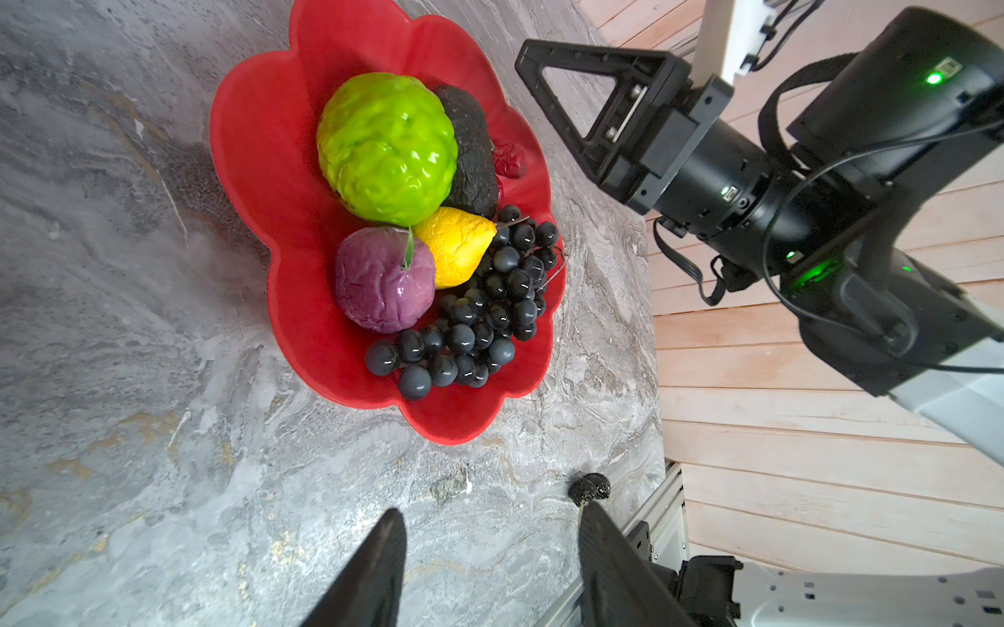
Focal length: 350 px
Tell me the width of the purple fruit in the real world.
=> around 5.4 cm
How far away from the viewer does the purple fruit sit?
=> around 18.4 cm
Quick check: how far is the purple fruit @ (x=385, y=294) from the bowl @ (x=350, y=37)?
=> around 13.5 cm
